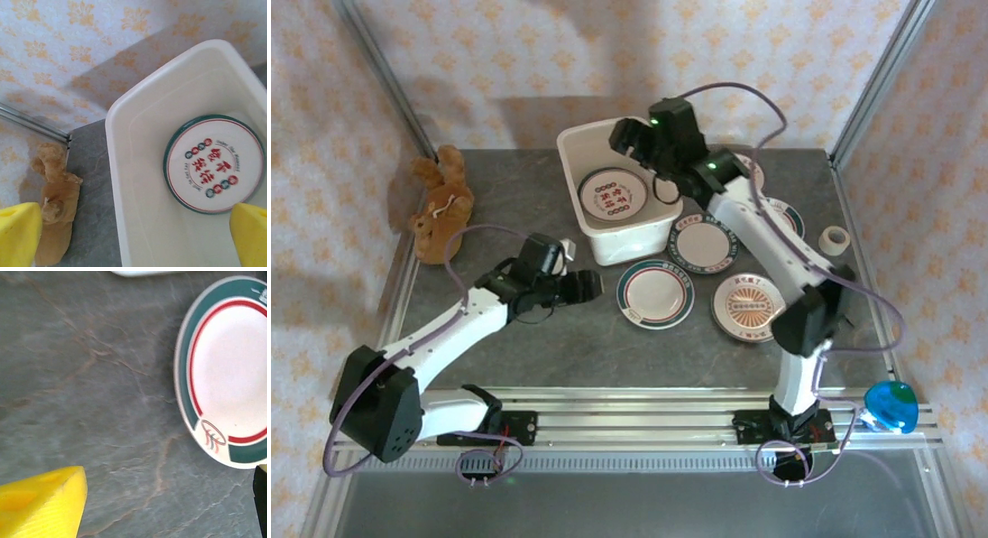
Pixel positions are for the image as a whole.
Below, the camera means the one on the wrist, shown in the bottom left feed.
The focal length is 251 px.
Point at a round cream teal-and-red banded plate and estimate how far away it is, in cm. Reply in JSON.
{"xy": [243, 369], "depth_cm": 25.0}
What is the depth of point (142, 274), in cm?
20.2
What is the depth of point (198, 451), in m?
0.229
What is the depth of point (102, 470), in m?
0.185
